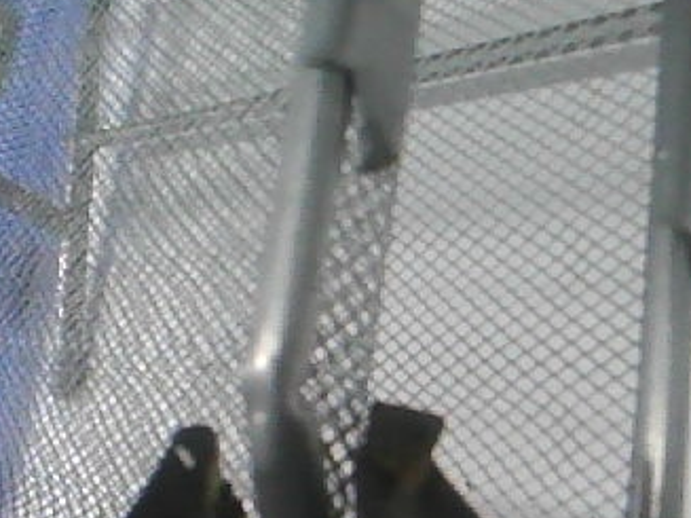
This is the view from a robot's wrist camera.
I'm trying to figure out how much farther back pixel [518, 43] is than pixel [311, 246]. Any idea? 15.5 centimeters
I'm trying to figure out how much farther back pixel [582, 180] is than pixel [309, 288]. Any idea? 13.6 centimeters
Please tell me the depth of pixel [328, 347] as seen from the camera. 9.7 centimeters
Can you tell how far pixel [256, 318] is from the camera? 9.1 centimeters
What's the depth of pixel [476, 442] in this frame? 23.4 centimeters
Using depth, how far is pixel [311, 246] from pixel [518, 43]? 16.9 centimeters
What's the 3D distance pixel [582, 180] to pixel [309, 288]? 14.7 centimeters
